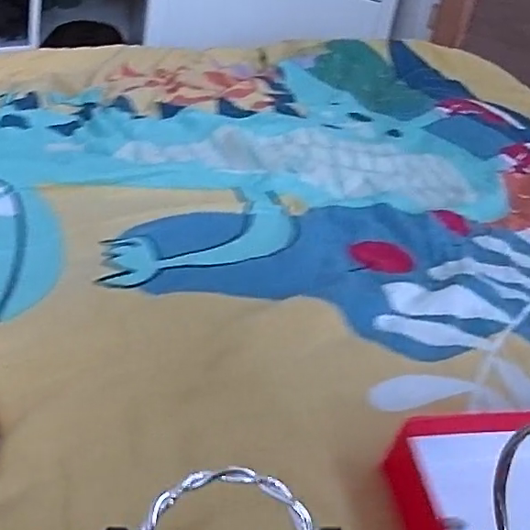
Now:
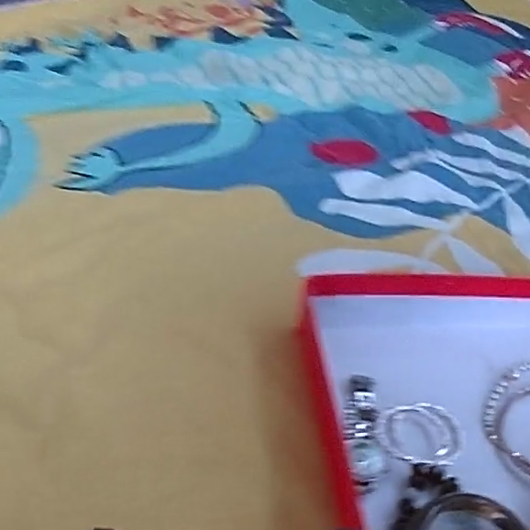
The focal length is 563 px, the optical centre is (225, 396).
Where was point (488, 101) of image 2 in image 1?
[498, 198]
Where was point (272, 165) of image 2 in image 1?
[317, 270]
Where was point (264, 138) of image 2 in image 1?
[301, 235]
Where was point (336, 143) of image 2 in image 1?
[371, 245]
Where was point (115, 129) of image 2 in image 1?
[143, 213]
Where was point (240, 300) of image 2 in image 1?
[323, 434]
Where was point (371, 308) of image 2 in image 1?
[454, 447]
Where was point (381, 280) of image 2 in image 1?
[469, 420]
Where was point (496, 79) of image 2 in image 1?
[504, 174]
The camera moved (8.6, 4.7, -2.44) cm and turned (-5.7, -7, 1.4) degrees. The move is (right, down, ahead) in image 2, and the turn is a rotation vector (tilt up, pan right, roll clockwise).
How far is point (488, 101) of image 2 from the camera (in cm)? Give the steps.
Same point in image 1: (498, 198)
Lens distortion: too large to triangulate
Estimated depth ≈ 57.8 cm
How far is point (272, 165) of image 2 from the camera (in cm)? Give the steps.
Same point in image 1: (317, 270)
Lens distortion: too large to triangulate
Estimated depth ≈ 44.4 cm
